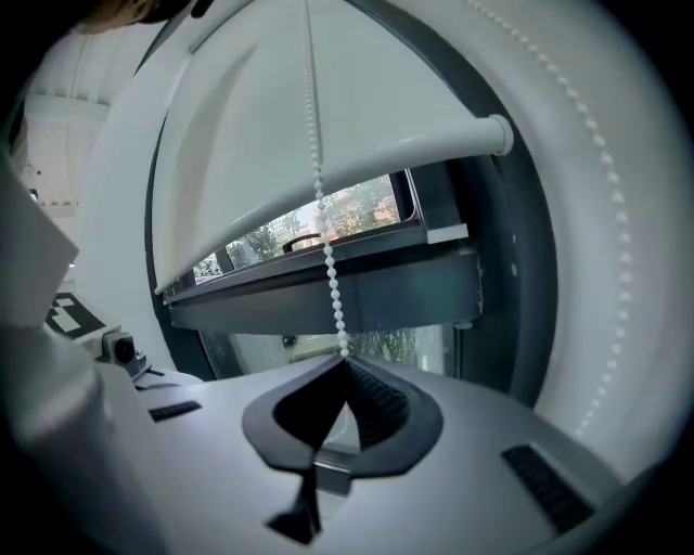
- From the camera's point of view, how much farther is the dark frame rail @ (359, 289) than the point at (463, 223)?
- 5.0 centimetres.
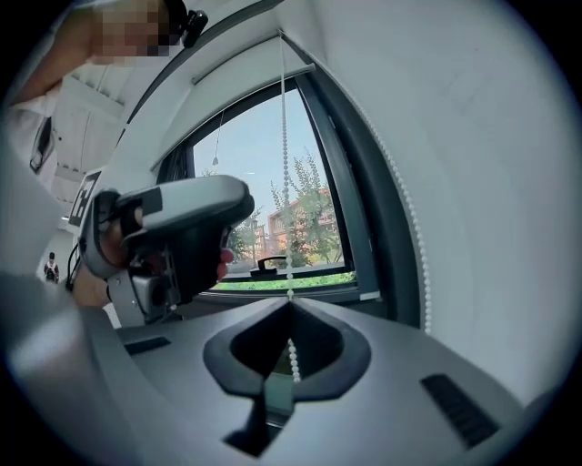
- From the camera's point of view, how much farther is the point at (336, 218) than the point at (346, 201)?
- 20.6 centimetres.
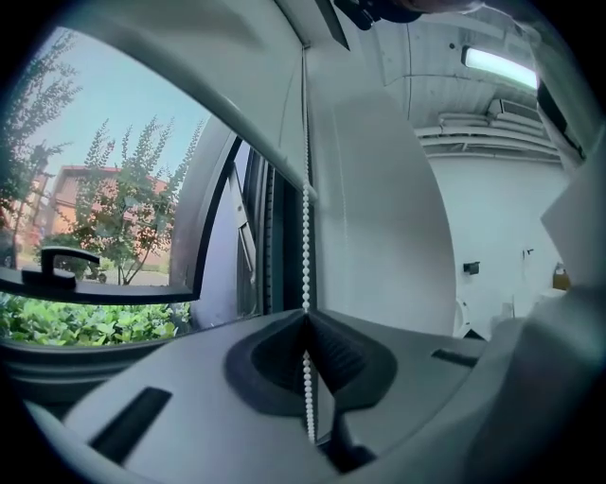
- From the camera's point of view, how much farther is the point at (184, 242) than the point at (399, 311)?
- 9.7 centimetres.
